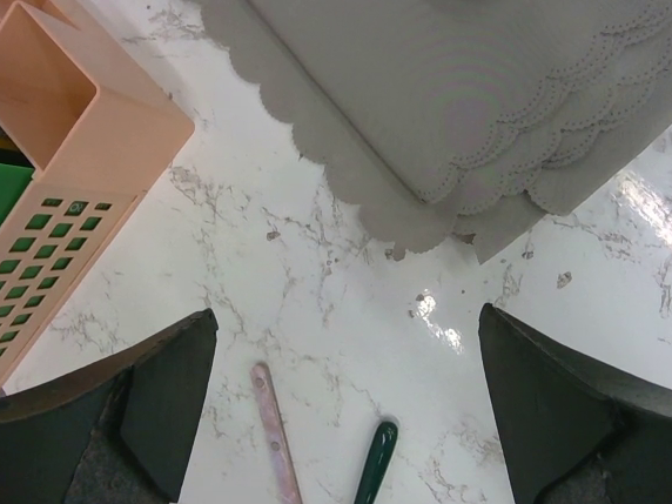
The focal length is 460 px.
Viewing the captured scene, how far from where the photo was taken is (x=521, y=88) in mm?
263

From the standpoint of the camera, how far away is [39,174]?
27.2 centimetres

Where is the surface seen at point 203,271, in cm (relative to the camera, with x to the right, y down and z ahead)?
(-9.7, 1.5, 34.3)

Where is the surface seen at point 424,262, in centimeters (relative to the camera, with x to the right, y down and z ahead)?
(5.6, 0.7, 29.2)

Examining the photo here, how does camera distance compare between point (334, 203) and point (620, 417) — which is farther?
point (334, 203)

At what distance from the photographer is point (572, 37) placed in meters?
0.254

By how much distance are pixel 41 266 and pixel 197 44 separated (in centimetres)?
19.5

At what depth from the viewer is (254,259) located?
0.329 m

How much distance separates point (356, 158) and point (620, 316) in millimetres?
184

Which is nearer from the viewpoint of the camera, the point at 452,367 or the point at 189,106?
the point at 452,367

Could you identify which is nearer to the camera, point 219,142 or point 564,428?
point 564,428

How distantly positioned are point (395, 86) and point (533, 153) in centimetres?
9.3

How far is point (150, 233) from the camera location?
0.356 meters

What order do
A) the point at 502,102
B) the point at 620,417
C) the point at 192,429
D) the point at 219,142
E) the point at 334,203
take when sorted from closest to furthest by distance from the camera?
the point at 620,417 → the point at 192,429 → the point at 502,102 → the point at 334,203 → the point at 219,142

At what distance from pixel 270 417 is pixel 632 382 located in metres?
0.274

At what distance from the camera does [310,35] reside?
303mm

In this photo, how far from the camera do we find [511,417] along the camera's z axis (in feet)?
0.383

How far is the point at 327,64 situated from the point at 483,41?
97 millimetres

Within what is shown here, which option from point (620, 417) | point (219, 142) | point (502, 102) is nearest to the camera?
point (620, 417)

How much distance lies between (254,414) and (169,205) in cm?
16.7

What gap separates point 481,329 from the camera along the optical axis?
147mm

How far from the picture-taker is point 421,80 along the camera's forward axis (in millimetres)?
280

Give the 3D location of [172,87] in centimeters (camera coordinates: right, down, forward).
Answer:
(-12.1, -12.2, 34.7)
